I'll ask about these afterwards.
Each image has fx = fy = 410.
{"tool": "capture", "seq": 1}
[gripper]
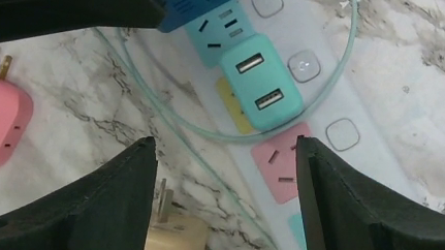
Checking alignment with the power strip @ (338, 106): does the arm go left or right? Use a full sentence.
With the gripper as reference, the power strip @ (338, 106) sits to the right.

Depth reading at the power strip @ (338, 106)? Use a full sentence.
The picture puts the power strip @ (338, 106) at a depth of 24.9 centimetres.

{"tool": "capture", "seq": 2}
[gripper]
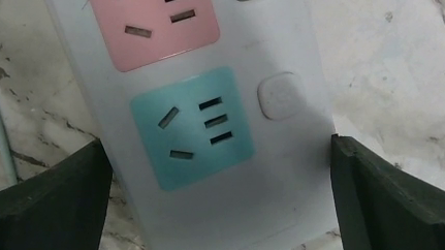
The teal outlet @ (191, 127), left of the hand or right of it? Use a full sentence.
Relative to my fingers, the teal outlet @ (191, 127) is on my left.

